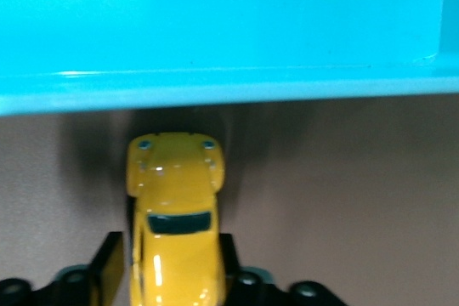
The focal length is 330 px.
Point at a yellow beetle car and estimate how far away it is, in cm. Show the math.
Position in the image: (175, 168)
Endpoints: (133, 233), (218, 232)
Size in the image = √((218 - 133)² + (233 - 232)²) = 85 px
Real size ≈ 3.6 cm
Distance = focal length × real size / size in the image = 330 × 3.6 / 85 = 14.0 cm
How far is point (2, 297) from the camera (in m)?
0.103
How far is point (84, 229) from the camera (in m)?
0.171
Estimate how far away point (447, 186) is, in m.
0.208
